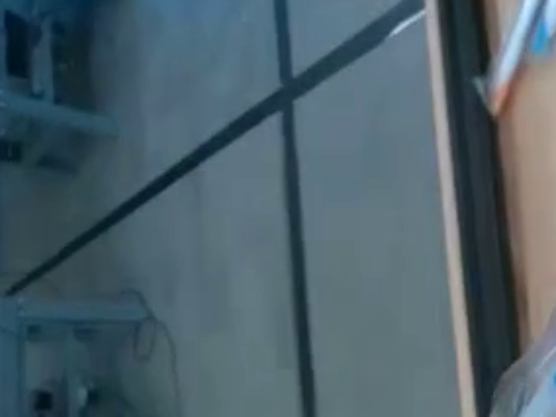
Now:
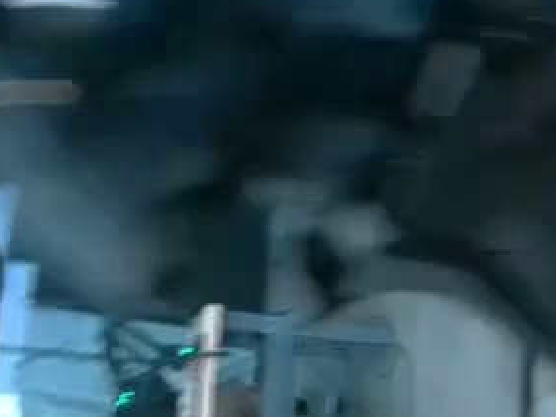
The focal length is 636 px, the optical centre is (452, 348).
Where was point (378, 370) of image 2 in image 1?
[134, 352]
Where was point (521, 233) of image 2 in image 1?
moved
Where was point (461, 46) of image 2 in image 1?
moved
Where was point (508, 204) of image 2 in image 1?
moved
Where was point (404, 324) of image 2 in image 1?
[163, 297]
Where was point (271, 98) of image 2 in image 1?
moved
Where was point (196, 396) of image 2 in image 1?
out of view
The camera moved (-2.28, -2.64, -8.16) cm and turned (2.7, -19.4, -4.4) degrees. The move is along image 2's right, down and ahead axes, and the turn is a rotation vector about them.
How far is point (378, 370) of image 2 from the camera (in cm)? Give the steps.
Same point in image 1: (134, 352)
Lens distortion: small
Without the rotation = (134, 352) rotated by (-2.7, 19.4, 4.4) degrees = (371, 366)
Parallax in x = 371 - 378 = -7 px, too small to triangulate
Depth by eye ≈ 332.7 cm
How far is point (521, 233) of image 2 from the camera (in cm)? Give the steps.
Same point in image 1: it moved, so can't triangulate
Depth by eye ≈ 13.0 cm
